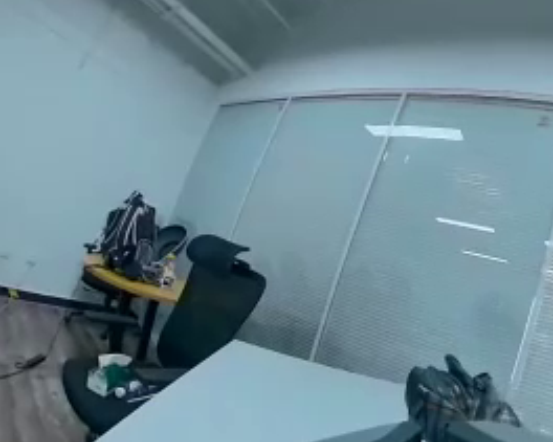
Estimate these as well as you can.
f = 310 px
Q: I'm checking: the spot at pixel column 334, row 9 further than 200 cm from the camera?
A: Yes
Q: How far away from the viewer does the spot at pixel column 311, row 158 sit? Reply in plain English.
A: The camera is 226 cm from the spot at pixel column 311, row 158.
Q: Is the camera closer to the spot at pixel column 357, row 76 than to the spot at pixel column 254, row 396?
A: No
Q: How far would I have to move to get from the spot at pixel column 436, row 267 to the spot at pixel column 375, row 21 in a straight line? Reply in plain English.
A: Roughly 215 cm in a straight line.
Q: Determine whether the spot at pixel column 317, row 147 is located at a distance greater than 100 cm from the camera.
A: Yes
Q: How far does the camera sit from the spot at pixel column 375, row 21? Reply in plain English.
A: Maybe 241 cm.
